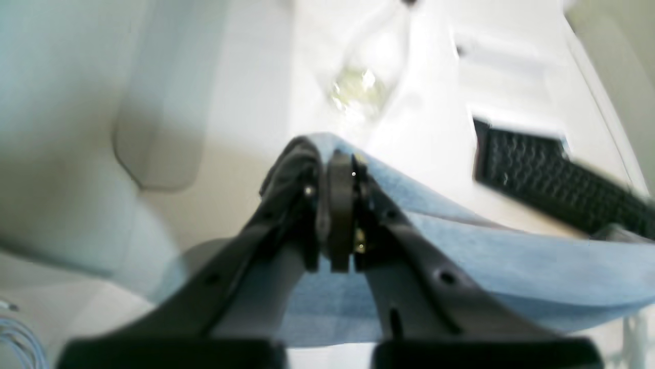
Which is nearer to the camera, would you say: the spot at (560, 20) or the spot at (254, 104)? spot at (254, 104)
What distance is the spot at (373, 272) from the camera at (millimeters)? 94
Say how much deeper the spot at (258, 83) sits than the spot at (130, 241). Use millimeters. 123
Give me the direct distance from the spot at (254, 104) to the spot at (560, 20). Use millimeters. 828
